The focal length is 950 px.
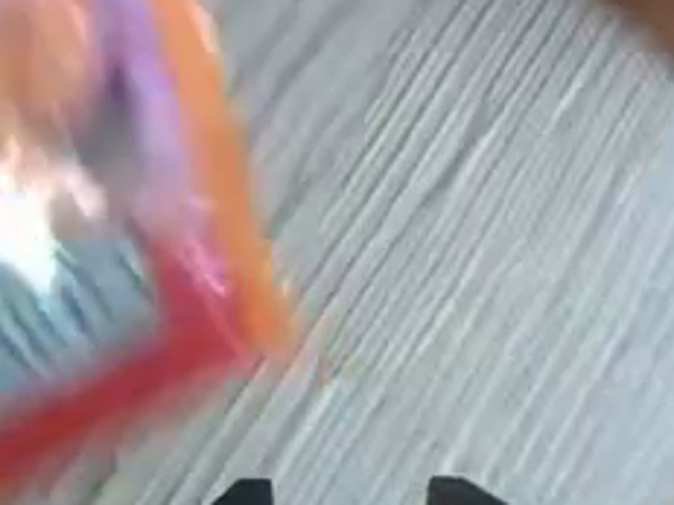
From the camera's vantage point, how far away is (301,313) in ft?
0.507

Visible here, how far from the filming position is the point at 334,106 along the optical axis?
16.5 cm

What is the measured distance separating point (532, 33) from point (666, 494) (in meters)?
0.089

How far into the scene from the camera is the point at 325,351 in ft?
0.508

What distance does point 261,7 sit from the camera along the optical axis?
163 millimetres

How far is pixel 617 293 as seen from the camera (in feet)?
0.595

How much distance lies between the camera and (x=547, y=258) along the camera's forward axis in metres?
0.177

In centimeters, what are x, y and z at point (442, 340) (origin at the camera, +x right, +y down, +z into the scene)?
(1.8, 1.5, 16.4)

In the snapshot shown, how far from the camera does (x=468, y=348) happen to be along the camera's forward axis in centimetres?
16.6

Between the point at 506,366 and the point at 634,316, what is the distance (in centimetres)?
3.0

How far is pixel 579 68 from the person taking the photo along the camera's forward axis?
7.42 inches

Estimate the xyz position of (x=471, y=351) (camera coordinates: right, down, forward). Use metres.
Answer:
(0.023, 0.017, 0.166)

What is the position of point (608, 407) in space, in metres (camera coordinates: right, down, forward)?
(0.049, 0.028, 0.176)

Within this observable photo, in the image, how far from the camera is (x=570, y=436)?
0.171 m

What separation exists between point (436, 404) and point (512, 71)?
0.209 ft

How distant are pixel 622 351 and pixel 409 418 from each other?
46mm
